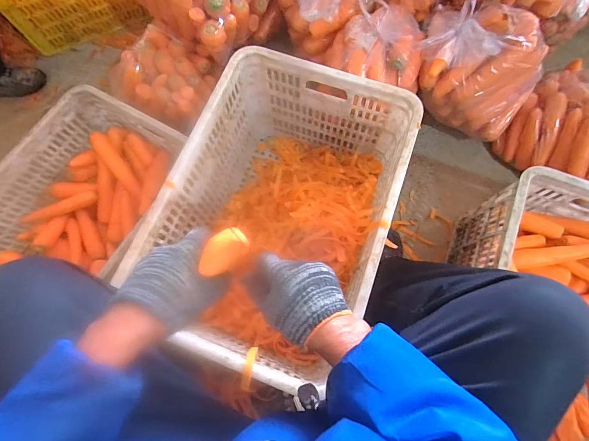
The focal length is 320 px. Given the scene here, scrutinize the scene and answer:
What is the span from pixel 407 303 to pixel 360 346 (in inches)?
10.25

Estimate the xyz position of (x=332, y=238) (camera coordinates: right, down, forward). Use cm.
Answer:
(8.2, 4.0, 69.2)

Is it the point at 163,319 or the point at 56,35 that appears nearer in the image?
the point at 163,319

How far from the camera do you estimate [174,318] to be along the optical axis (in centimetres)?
31.4

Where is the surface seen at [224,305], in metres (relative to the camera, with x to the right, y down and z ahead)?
(-0.161, 0.194, 0.731)

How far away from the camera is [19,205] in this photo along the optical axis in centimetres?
73.9

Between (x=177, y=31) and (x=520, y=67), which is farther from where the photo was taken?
(x=177, y=31)

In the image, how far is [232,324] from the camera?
28.13 inches

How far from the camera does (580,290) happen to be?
28.43 inches

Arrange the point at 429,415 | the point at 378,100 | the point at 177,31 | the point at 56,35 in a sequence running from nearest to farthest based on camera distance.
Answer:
the point at 429,415
the point at 378,100
the point at 177,31
the point at 56,35

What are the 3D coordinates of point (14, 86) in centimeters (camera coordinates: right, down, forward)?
(-92.0, -44.1, 104.8)

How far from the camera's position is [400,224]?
89.3 centimetres

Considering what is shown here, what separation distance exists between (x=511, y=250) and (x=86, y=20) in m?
1.442

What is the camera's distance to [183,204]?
2.182 feet

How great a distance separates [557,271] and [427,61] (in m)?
0.569

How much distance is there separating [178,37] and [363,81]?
1.754 ft

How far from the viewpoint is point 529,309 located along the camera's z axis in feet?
1.146

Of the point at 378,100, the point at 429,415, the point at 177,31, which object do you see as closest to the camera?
the point at 429,415

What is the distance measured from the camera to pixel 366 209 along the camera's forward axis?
731 mm

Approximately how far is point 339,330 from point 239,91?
0.625 m

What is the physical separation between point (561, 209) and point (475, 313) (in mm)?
549

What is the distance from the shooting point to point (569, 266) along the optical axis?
695 millimetres

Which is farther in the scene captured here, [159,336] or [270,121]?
[270,121]
